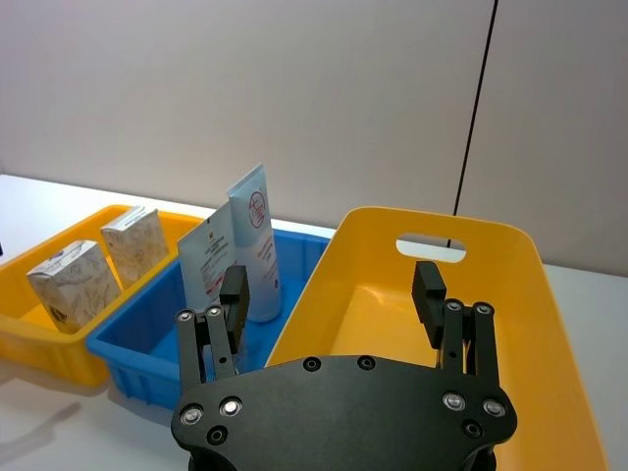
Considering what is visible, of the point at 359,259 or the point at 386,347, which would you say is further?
the point at 359,259

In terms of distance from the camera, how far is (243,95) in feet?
1.795

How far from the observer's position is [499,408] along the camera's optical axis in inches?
4.16

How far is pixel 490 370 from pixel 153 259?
460 mm

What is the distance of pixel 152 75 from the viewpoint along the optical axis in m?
0.579

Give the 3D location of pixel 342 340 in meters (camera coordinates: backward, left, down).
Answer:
(-0.416, -0.029, 0.115)

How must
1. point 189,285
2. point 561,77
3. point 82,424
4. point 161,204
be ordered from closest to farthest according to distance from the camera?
point 189,285
point 82,424
point 561,77
point 161,204

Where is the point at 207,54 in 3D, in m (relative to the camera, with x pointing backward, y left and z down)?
(-0.532, 0.151, -0.250)

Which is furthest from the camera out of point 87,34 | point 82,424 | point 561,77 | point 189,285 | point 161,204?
point 161,204

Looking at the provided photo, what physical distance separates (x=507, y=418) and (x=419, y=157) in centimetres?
44.4

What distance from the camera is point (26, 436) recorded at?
339 millimetres

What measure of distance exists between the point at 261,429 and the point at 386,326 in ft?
1.131

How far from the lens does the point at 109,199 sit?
721 mm

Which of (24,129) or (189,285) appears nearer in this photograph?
(189,285)

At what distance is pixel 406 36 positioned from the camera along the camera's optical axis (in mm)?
440

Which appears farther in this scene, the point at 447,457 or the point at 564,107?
the point at 564,107

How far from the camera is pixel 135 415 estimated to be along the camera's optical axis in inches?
14.06

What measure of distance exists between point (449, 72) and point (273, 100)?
0.234 m

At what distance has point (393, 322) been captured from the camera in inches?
17.17

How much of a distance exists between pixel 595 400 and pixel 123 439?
440 millimetres

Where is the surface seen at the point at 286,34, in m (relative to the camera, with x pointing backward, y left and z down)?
(-0.483, 0.038, -0.251)

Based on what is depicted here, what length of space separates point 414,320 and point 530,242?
0.496 feet

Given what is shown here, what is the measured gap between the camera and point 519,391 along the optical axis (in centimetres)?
31.5
